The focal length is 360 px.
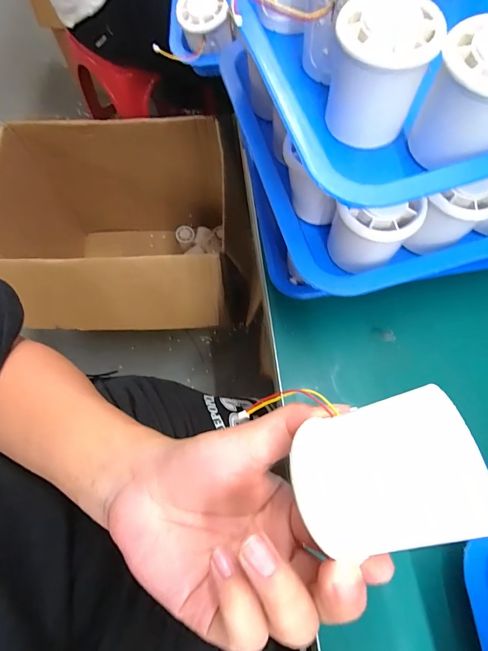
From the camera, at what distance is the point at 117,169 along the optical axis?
99.2 centimetres

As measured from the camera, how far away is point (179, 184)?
103.6cm

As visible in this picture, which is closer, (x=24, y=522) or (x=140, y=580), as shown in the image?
(x=140, y=580)

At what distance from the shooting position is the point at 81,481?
0.212 meters

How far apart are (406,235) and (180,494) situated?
203mm

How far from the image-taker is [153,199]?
108.8 cm

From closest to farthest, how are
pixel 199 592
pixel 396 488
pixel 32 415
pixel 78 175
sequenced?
pixel 396 488 → pixel 199 592 → pixel 32 415 → pixel 78 175

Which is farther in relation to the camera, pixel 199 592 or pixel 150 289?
pixel 150 289

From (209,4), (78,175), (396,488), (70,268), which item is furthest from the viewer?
(78,175)

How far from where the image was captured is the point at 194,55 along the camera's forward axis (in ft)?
1.390

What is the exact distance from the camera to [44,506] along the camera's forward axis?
11.74 inches

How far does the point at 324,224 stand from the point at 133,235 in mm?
1068

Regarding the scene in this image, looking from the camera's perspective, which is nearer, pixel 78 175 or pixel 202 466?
pixel 202 466

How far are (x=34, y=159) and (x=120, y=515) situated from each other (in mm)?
1018

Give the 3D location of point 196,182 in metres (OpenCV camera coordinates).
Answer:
(-0.130, -0.385, 1.025)

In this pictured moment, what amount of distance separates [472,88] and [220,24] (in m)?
0.331

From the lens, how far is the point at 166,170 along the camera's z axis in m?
0.996

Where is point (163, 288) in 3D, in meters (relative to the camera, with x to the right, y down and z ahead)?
(-0.163, -0.070, 0.741)

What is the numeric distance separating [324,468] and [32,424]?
22.3cm

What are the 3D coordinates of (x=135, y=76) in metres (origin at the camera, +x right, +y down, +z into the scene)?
(-0.277, -0.628, 0.980)

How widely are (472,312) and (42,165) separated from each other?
1.044 metres

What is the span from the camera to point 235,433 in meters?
0.178

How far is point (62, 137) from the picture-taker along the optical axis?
2.948 feet
